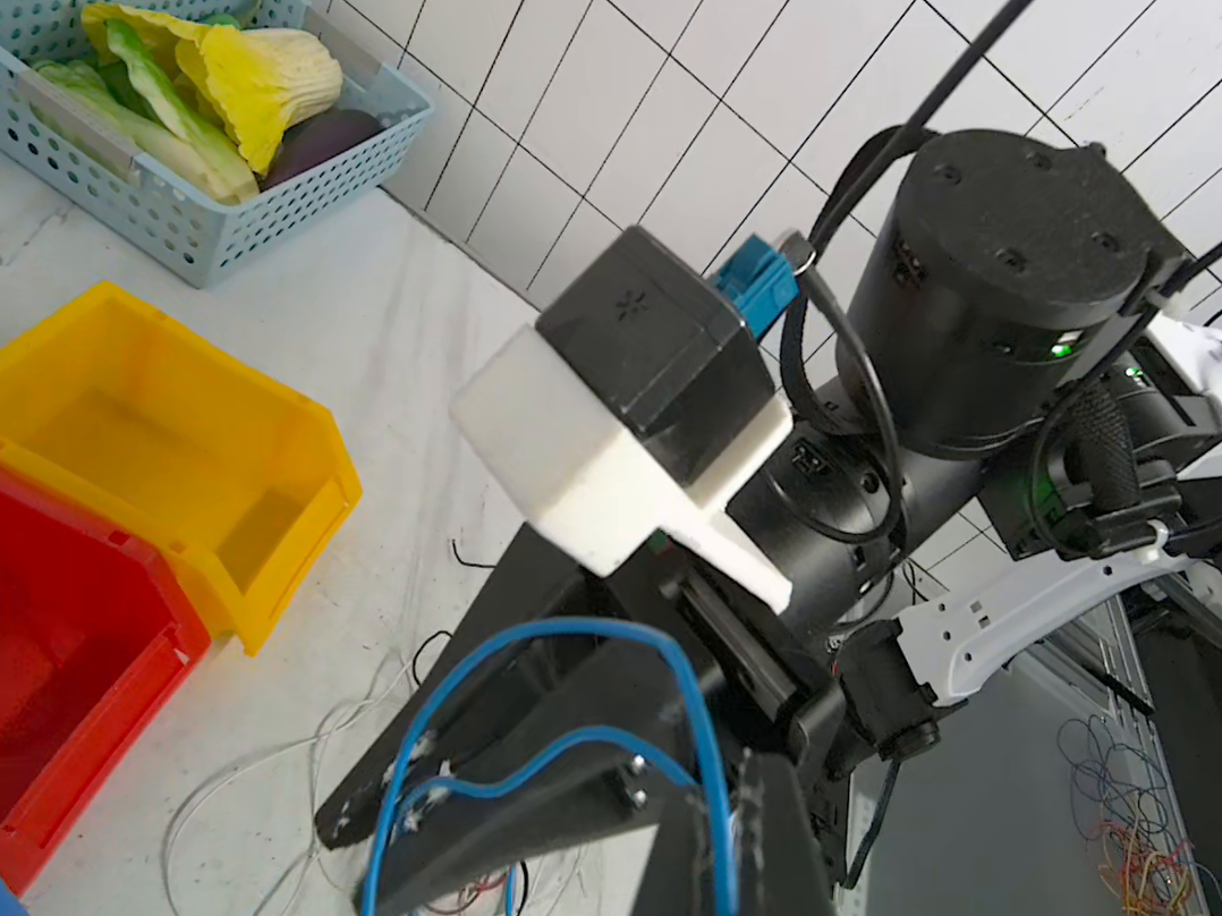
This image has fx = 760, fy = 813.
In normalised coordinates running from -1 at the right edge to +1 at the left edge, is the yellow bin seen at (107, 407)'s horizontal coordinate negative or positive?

Positive.

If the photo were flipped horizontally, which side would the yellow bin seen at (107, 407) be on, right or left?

Right.

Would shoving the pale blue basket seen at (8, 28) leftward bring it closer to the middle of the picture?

No.

